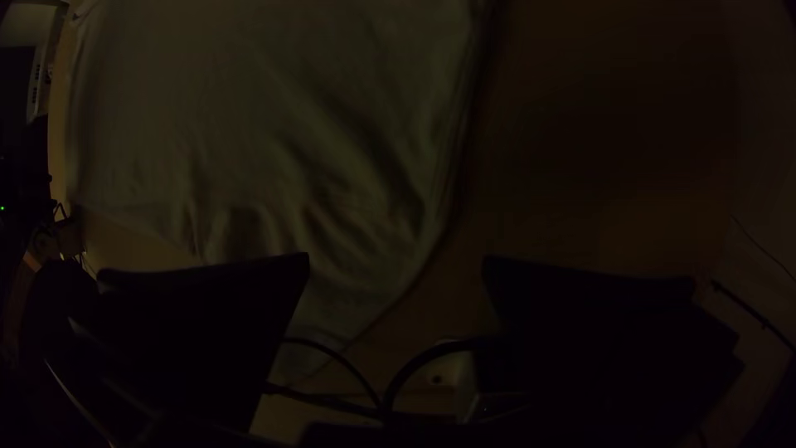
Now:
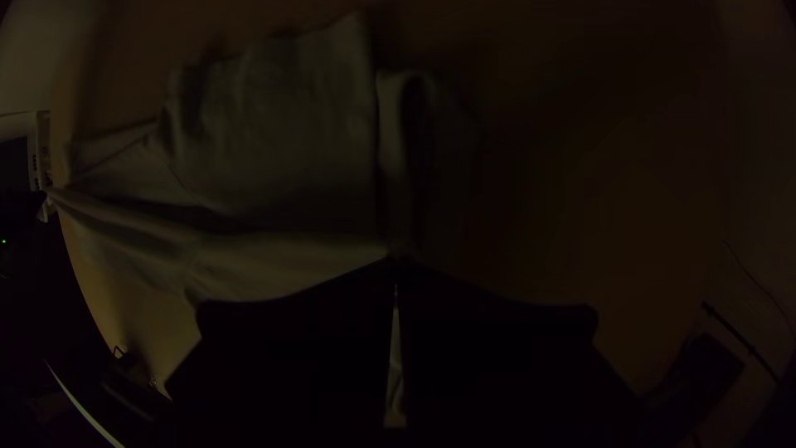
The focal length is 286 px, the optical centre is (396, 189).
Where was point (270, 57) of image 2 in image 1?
out of view
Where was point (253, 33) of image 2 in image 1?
out of view
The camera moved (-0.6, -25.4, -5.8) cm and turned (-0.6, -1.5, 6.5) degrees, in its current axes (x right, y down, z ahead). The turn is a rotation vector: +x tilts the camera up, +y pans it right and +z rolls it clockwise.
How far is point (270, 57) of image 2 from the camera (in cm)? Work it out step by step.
In image 1: out of view, so can't triangulate
Estimated depth ≈ 16.4 cm
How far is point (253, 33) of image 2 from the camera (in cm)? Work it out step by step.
In image 1: out of view, so can't triangulate
Estimated depth ≈ 16.3 cm
